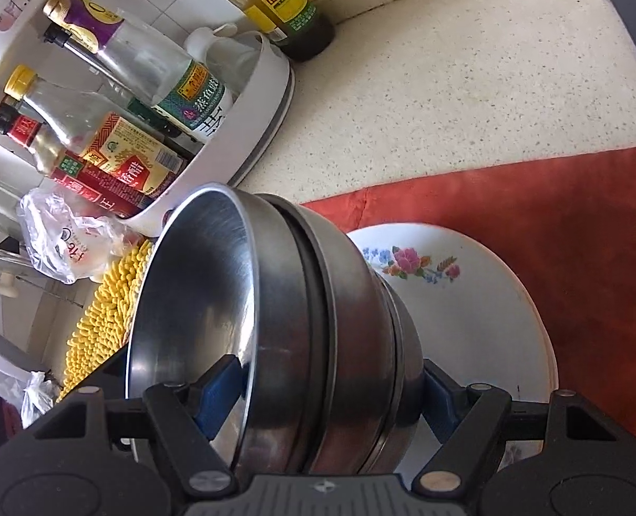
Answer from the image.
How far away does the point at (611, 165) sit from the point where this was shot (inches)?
6.4
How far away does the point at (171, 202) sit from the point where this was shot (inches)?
14.8
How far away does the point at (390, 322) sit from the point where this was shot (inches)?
4.2
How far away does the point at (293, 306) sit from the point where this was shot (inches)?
3.5
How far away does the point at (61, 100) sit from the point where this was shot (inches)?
11.5
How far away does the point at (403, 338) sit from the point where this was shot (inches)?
4.3
